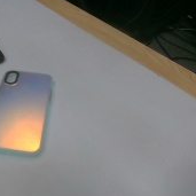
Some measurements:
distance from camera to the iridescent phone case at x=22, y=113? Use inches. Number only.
12.6
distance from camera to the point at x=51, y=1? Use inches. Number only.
25.0
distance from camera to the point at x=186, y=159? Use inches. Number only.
12.7
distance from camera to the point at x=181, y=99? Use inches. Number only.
16.1
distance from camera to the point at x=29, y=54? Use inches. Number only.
16.7
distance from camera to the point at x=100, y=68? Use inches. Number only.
17.0
